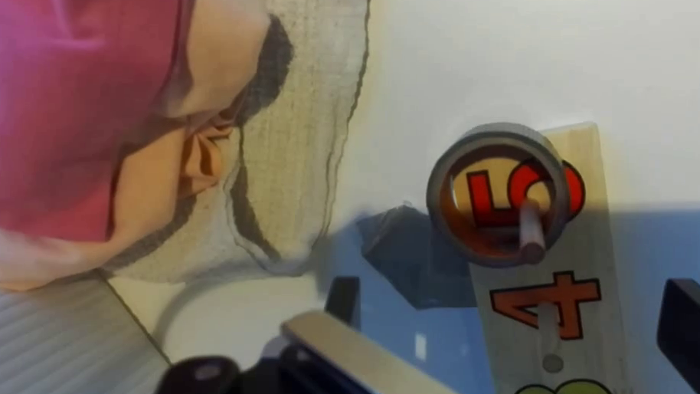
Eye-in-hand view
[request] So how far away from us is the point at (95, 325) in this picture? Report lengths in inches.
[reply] Roughly 10.3 inches.
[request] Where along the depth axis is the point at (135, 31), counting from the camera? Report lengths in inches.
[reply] I'd estimate 6.9 inches.
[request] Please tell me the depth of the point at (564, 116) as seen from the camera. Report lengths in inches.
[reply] Somewhere near 7.9 inches.
